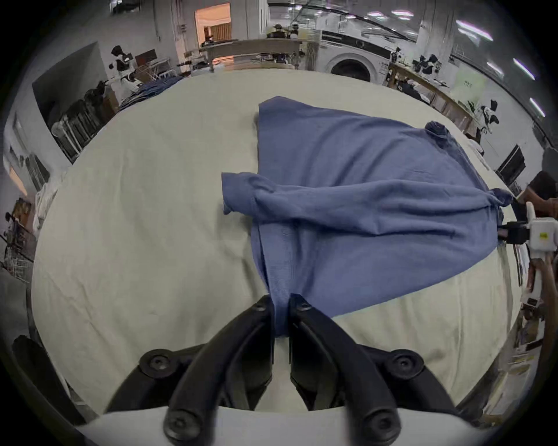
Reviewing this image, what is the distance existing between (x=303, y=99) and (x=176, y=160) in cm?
29.7

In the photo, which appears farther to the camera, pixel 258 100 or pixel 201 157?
pixel 258 100

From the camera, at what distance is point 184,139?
0.707 ft

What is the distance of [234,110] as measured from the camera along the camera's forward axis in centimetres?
26.4

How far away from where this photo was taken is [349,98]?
338 millimetres

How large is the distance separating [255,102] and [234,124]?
109 mm

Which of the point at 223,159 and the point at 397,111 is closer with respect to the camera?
the point at 223,159

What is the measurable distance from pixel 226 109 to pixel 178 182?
204 millimetres

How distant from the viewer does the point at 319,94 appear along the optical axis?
0.330 meters

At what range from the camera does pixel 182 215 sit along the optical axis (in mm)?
153

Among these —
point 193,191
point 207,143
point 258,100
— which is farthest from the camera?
point 258,100

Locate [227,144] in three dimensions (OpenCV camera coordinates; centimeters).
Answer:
(-7.1, -10.9, 20.5)

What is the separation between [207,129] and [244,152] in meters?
0.101

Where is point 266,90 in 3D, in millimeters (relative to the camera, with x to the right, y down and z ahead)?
(-33, -333, 327)

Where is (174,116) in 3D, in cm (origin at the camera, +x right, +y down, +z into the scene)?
(-23.2, -23.7, 26.8)

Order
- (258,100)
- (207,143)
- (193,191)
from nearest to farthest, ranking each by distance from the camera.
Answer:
(193,191) → (207,143) → (258,100)

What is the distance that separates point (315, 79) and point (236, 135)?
1.486 feet

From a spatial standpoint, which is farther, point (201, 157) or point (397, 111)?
point (397, 111)

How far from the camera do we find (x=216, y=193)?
16.5 centimetres

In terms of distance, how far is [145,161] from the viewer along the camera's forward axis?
0.636 ft

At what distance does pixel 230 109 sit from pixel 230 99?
70 mm

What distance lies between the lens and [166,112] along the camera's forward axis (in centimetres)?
28.7

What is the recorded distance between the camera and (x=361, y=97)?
360 millimetres
